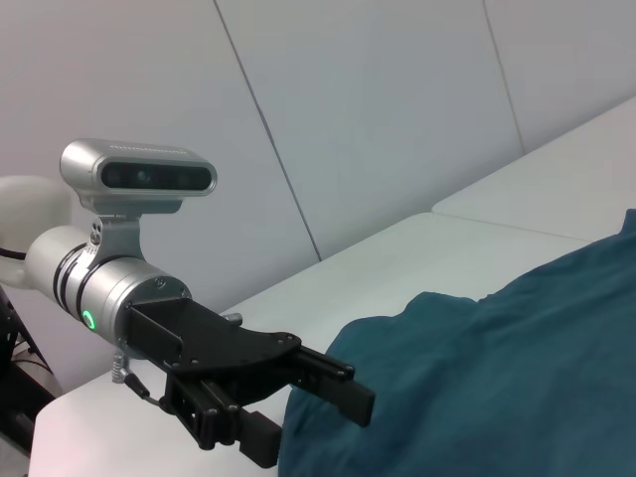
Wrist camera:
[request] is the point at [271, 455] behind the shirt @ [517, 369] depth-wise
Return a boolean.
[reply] False
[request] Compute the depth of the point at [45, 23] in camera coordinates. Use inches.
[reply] 28.6 in
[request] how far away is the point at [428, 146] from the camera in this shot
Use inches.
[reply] 37.2 in
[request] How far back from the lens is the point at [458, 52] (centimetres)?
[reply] 93.1 cm
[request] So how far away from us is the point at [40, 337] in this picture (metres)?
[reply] 0.801 m
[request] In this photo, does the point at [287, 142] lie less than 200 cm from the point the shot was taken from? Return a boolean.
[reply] True
